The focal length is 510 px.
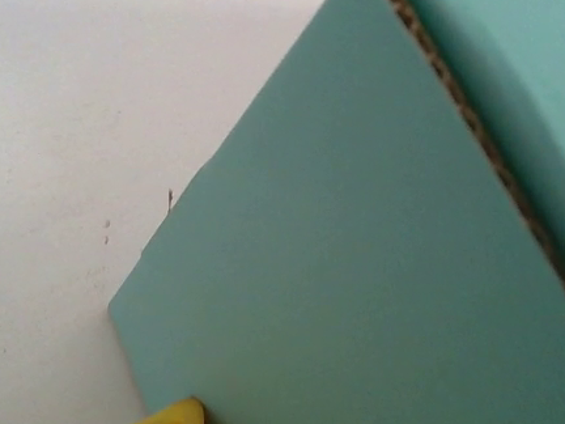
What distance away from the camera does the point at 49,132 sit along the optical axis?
4.88 inches

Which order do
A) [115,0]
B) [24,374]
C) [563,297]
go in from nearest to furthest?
[563,297] < [24,374] < [115,0]

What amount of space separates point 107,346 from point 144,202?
0.036 m

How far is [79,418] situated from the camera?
103mm

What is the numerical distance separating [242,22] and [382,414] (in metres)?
0.142

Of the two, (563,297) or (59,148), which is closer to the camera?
(563,297)

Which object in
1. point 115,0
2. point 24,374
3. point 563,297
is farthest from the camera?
point 115,0

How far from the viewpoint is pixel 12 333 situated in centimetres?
10.4

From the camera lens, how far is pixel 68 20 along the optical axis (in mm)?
139

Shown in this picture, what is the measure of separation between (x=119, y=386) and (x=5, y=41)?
88mm

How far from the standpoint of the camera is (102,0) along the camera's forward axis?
14.6cm

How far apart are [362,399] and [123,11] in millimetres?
132

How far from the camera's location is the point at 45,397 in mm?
101

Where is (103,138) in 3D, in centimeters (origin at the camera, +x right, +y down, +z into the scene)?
(-4.5, -1.8, 13.0)

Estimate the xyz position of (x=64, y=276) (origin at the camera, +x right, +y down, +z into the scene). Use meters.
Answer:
(-0.048, 0.014, 0.113)

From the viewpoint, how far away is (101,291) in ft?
0.377

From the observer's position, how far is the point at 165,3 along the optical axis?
15.6 cm

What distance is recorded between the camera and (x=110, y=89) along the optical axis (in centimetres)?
13.6

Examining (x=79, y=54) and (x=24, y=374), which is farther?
(x=79, y=54)

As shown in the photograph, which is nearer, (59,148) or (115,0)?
(59,148)

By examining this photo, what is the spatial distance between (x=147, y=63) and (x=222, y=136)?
0.029m

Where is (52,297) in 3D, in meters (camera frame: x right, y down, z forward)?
(-0.050, 0.019, 0.110)

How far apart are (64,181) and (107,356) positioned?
4.2 centimetres
